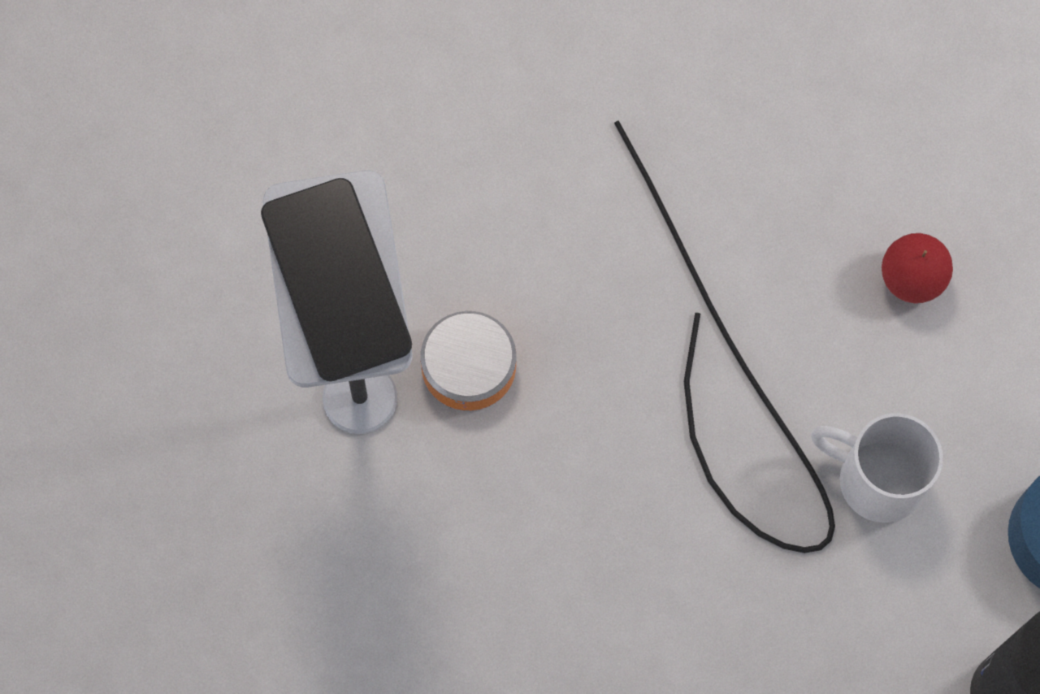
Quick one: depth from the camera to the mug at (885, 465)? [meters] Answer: Close to 1.87 m.
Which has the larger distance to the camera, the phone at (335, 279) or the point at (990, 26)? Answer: I'd go with the point at (990, 26).
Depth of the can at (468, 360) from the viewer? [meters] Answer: Looks like 1.86 m.
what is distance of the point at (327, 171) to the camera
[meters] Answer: Its depth is about 1.96 m.
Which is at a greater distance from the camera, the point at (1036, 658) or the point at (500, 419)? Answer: The point at (500, 419) is more distant.
